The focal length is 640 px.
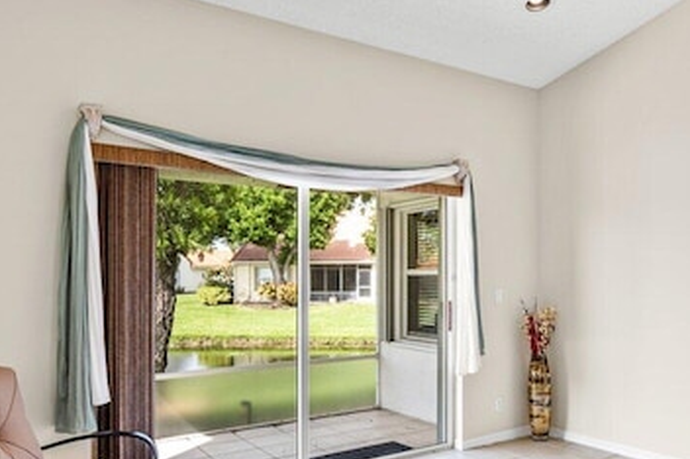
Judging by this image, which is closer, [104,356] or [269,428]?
[104,356]

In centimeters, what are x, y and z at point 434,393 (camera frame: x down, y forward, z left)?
(141, 533, -77)

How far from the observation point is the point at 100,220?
154 inches

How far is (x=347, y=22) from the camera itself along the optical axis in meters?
4.43

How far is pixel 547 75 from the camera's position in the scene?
5270 mm

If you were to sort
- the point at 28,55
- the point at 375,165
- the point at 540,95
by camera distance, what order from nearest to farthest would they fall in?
the point at 28,55
the point at 375,165
the point at 540,95

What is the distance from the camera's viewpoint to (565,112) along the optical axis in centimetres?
523

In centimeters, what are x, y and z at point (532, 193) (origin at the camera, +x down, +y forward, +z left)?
(-32, 544, -165)

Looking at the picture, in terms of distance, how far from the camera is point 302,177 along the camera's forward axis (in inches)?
171

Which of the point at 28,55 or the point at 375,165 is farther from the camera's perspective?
the point at 375,165

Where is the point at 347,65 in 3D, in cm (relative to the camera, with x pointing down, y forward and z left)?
(-114, 464, -5)

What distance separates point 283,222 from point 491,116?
2.00 metres

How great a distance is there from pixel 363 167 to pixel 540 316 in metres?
2.00

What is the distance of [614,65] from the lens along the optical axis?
15.7 ft

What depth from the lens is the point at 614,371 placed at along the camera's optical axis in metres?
4.61

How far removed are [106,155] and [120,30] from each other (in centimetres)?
72

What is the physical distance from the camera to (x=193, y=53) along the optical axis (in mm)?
4114

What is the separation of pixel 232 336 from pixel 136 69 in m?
1.73

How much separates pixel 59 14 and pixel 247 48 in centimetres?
102

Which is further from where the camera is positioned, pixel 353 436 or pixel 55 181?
pixel 353 436

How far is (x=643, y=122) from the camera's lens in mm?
4512

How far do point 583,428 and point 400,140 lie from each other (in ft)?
9.00

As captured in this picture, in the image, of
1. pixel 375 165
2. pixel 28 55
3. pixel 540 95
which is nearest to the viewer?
pixel 28 55
